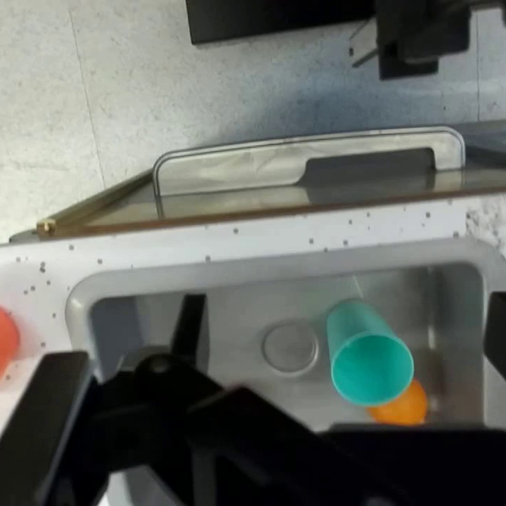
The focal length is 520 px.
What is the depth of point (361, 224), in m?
0.281
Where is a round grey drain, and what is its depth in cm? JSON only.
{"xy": [290, 348], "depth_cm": 37.3}
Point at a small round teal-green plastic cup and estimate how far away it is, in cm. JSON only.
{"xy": [367, 350], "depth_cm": 31.8}
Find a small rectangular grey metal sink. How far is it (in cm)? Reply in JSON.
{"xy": [270, 270], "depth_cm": 28.9}
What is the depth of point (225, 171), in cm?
40.2
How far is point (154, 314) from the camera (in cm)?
37.1
